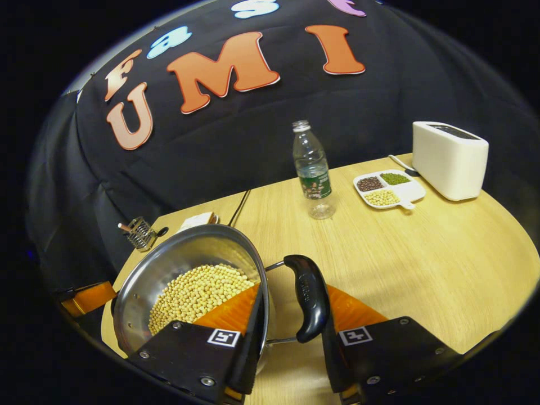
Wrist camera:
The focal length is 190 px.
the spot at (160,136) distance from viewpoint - 59.4 centimetres
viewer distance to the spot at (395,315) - 15.3 centimetres
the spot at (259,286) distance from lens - 13.5 centimetres
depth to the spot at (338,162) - 65.8 centimetres
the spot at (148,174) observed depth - 68.6 centimetres
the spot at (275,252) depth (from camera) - 35.7 centimetres
